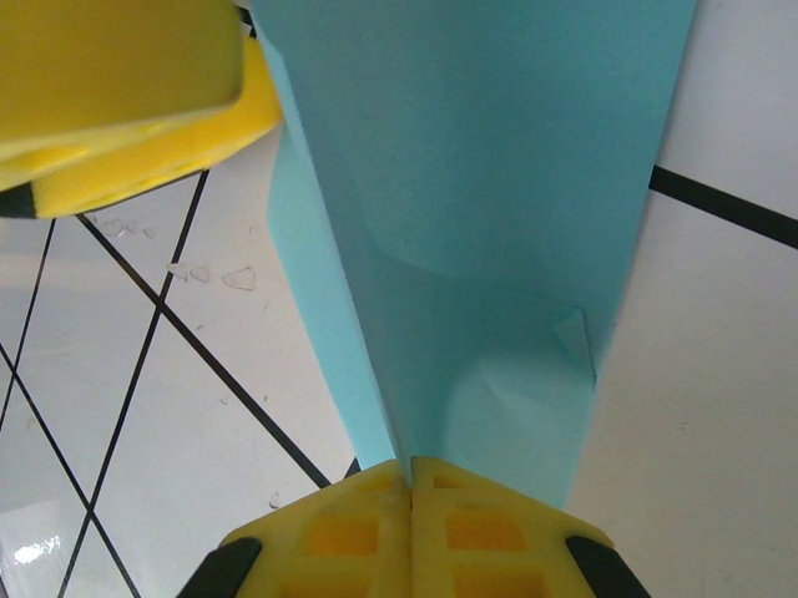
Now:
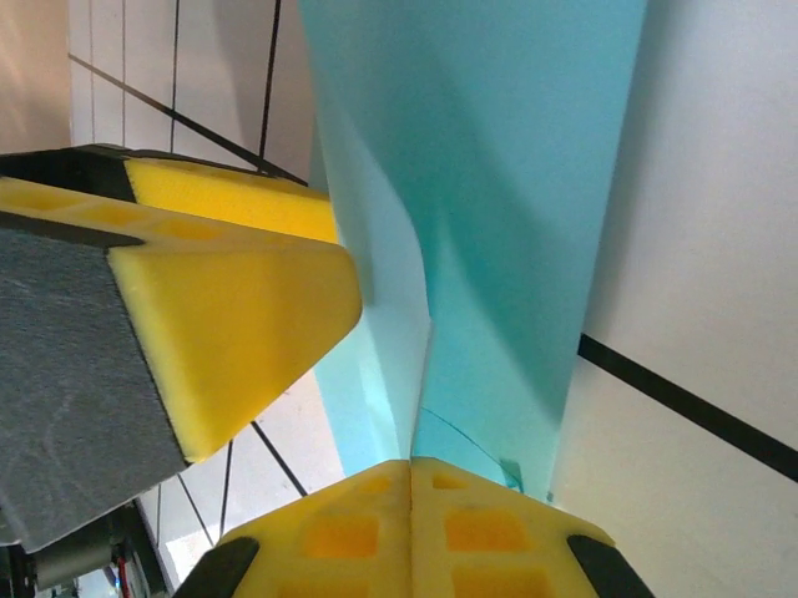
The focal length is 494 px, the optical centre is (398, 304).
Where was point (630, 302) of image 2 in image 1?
[761, 143]
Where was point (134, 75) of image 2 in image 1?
out of view
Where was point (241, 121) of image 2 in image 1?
out of view
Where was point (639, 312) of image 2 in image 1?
[770, 152]
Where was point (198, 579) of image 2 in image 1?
on the gripper
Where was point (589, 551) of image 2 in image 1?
on the gripper
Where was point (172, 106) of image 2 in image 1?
out of view
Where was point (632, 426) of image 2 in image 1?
[744, 272]
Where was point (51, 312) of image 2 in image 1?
out of view
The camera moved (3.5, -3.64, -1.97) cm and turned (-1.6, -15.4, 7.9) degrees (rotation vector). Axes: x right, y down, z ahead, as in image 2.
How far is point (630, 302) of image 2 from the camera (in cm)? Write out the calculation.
In image 1: (761, 143)
Lens distortion: small
Without the rotation = (761, 143) rotated by (1.6, 15.4, -7.9) degrees = (991, 3)
Shift in x = 991 - 630 = 361 px
Pixels from centre = 991 - 398 = 593 px
Depth = (focal length · move right - pixels from centre · move ahead) / shift = (494 · 3.5 - 593 · (-1.97)) / 361 = (1729 - (-1168.21)) / 361 = 2897.21 / 361 = 8.0 cm
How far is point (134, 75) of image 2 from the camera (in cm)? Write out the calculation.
In image 1: out of view, so can't triangulate
Depth ≈ 28.6 cm
